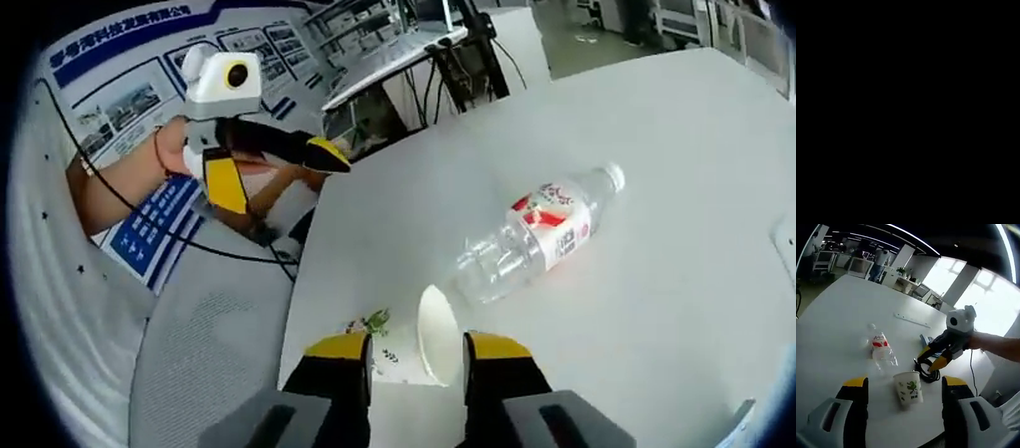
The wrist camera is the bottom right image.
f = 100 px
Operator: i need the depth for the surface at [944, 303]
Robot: About 160.8 cm.
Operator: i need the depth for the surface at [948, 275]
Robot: About 303.4 cm.
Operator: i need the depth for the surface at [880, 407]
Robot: About 17.8 cm.
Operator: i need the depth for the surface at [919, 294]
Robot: About 266.6 cm.
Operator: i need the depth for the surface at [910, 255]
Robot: About 443.2 cm.
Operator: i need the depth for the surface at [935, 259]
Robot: About 362.9 cm.
